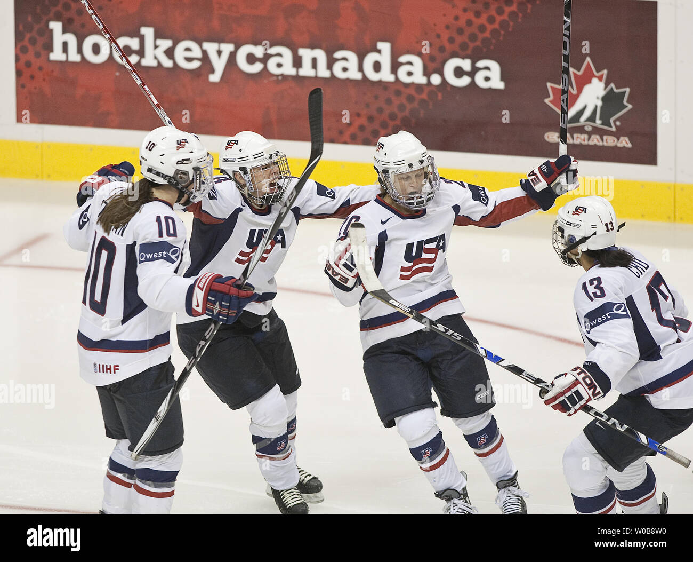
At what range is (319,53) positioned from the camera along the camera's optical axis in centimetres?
1581

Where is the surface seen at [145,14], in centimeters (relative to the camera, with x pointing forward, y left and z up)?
(1609, 149, 198)

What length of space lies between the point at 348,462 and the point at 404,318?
1.43 meters

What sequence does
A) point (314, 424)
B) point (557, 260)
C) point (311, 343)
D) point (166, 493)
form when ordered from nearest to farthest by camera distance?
1. point (166, 493)
2. point (314, 424)
3. point (311, 343)
4. point (557, 260)

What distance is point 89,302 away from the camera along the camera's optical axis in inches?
259

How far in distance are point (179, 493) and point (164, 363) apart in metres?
1.44

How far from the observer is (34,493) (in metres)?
7.87

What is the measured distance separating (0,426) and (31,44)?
7865mm

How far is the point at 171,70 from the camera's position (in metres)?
16.1

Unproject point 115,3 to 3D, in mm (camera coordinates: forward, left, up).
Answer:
(16094, 1717, 2060)

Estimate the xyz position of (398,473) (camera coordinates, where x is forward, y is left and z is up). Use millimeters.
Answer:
(8477, -203, -751)

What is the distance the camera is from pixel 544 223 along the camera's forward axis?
1548 cm

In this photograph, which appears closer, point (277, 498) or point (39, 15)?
point (277, 498)

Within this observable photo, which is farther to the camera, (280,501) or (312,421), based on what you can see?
(312,421)

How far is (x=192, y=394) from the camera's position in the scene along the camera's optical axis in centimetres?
1006

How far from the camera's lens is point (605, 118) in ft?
49.0

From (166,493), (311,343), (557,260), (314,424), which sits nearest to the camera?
(166,493)

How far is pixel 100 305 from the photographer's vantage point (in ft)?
21.3

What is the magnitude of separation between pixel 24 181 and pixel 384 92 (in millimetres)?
3082

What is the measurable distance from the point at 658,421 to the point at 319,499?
65.2 inches

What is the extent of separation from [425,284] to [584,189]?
7664 millimetres

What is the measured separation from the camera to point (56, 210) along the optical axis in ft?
51.2

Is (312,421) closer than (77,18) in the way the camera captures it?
Yes
